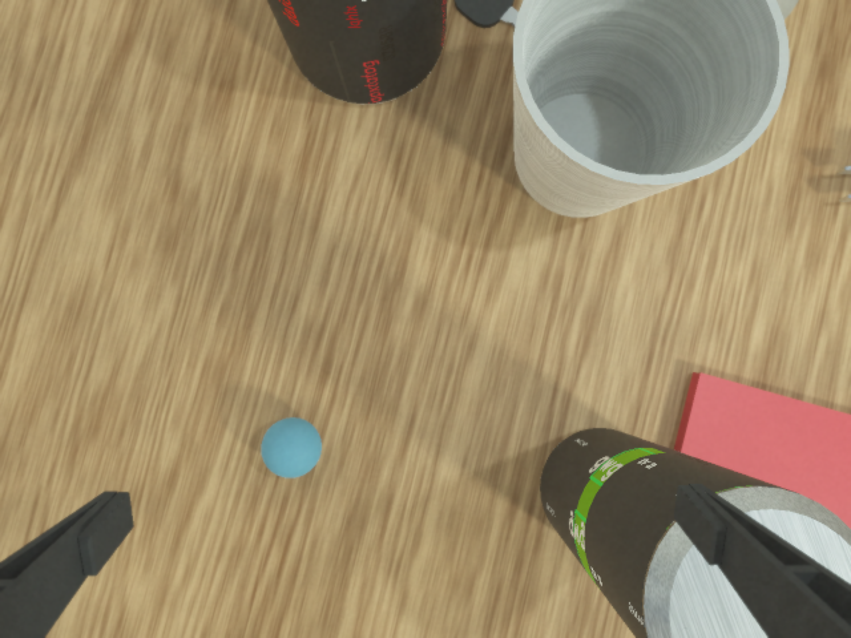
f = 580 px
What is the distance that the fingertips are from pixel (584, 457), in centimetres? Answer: Approximately 11.6 cm.
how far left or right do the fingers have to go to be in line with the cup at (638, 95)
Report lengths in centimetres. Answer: Something like 10.1 cm to the right.
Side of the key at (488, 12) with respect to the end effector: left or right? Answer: Hmm, right.
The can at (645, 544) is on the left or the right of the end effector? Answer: That's right.
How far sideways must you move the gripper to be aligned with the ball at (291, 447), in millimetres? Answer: 47 mm to the left or so.
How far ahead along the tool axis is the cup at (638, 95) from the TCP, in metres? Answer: Approx. 0.162 m.
